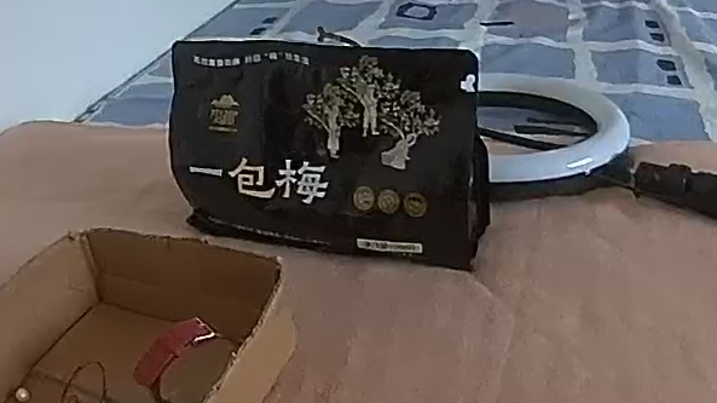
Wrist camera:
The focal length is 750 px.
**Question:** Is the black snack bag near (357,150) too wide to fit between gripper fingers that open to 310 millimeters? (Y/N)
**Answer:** N.

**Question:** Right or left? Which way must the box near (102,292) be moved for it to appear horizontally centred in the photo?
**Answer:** Right.

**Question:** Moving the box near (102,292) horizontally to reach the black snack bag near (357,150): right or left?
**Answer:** Right.

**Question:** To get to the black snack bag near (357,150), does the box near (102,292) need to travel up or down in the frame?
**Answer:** Up.

